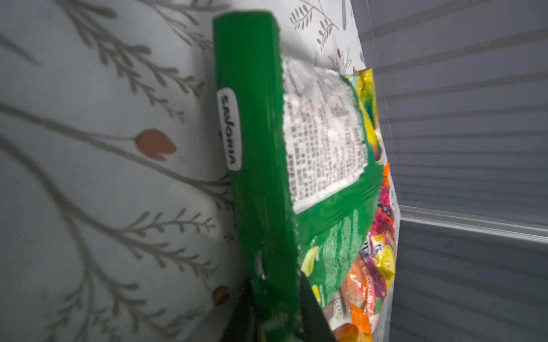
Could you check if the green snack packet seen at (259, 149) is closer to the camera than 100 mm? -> yes
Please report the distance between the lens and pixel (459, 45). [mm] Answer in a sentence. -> In this image, the depth of pixel (459, 45) is roughly 232 mm.
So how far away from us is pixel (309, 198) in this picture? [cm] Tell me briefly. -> Pixel (309, 198) sits 7.9 cm from the camera.
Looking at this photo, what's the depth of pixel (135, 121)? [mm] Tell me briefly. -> The camera is separated from pixel (135, 121) by 56 mm.
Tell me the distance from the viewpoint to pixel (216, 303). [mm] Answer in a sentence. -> The estimated depth of pixel (216, 303) from the camera is 80 mm.
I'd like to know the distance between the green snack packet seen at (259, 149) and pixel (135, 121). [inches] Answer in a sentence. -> Measured point to point, the green snack packet seen at (259, 149) and pixel (135, 121) are 1.4 in apart.
